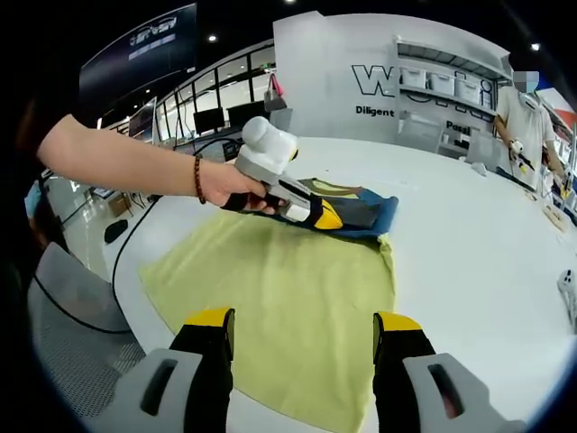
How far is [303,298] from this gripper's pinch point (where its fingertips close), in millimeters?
83

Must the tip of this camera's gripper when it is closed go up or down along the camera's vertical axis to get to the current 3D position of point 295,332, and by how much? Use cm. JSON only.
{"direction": "down", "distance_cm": 5.2}

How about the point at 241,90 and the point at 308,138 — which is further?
the point at 241,90

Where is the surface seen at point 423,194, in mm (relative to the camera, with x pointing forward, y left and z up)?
(396, -306, 79)

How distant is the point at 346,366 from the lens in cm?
13.5

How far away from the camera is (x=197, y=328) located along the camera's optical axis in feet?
0.253

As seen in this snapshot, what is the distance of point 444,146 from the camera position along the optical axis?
1.432 meters

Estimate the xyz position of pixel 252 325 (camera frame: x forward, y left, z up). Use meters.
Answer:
(0.180, 0.050, -0.106)

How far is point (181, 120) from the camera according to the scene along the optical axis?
13.840 ft

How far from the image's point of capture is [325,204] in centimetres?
29.3

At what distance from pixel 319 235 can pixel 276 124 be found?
220.9cm

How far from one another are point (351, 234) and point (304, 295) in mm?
119

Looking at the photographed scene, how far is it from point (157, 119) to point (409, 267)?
7781 millimetres

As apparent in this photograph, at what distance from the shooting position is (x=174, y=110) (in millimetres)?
4122

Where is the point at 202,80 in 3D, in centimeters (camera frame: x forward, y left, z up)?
(325.9, 244.9, 366.6)

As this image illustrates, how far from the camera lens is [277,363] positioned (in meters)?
0.144

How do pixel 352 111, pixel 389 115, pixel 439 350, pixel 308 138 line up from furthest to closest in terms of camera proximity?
1. pixel 352 111
2. pixel 389 115
3. pixel 308 138
4. pixel 439 350

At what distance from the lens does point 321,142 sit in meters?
0.946

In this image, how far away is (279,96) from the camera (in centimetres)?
217.3

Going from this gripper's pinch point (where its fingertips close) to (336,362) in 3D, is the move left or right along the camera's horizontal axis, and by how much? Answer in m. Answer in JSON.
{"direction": "right", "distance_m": 0.023}

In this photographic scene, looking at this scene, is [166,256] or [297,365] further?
[166,256]

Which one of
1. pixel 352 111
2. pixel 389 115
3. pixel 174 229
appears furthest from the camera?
pixel 352 111

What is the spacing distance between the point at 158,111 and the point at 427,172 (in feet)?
25.005

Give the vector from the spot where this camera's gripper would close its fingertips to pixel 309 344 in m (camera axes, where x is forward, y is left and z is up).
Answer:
(0.032, 0.002, -0.059)

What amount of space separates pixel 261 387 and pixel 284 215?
20.7 cm

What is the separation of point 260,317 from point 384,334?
0.482 ft

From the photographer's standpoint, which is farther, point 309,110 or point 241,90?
point 241,90
